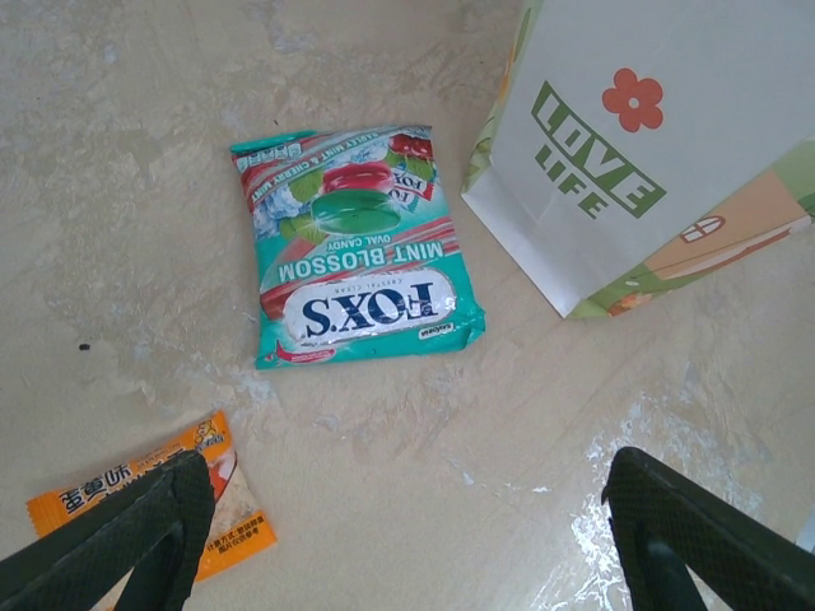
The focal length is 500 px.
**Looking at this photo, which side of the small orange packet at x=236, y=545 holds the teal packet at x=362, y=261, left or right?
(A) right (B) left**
(A) right

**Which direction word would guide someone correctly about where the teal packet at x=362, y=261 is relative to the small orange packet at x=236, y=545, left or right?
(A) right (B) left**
(A) right

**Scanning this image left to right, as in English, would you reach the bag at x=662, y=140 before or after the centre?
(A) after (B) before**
(A) after

